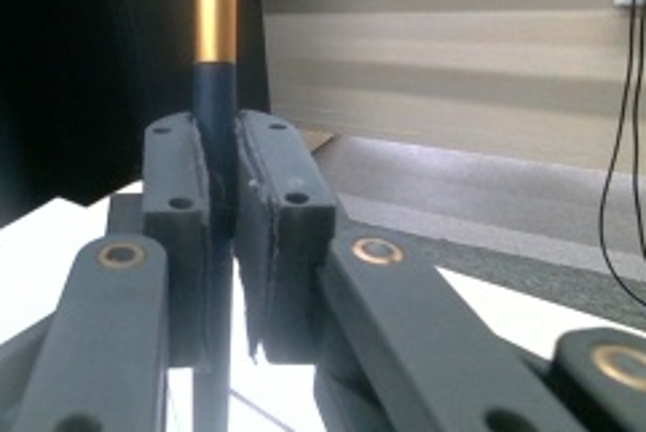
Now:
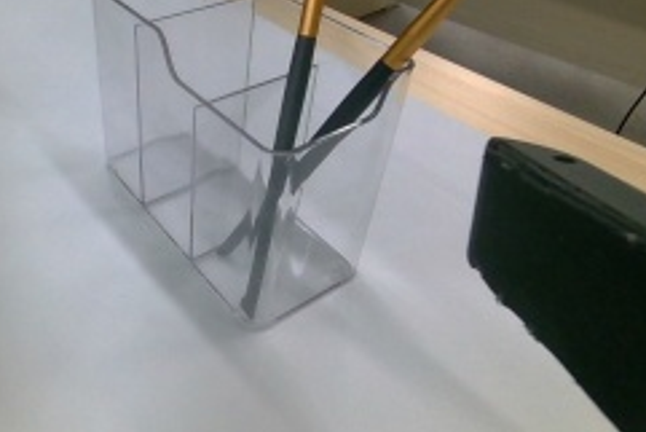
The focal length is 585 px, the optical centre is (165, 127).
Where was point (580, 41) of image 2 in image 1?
[528, 137]
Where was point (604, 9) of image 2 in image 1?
[538, 103]
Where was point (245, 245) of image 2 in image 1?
out of view
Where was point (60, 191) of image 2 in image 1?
out of view
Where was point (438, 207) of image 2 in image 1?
out of view
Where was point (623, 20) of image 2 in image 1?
[559, 109]
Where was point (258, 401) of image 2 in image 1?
out of view
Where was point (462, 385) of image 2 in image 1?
out of view
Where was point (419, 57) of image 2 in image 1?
hidden
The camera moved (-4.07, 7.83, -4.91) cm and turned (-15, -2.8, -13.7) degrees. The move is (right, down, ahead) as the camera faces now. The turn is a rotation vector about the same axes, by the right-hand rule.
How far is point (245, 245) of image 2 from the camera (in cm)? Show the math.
Same point in image 1: out of view, so can't triangulate
Depth ~ 20.2 cm
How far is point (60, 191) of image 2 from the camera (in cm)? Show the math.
Same point in image 1: out of view, so can't triangulate
Depth ~ 28.8 cm
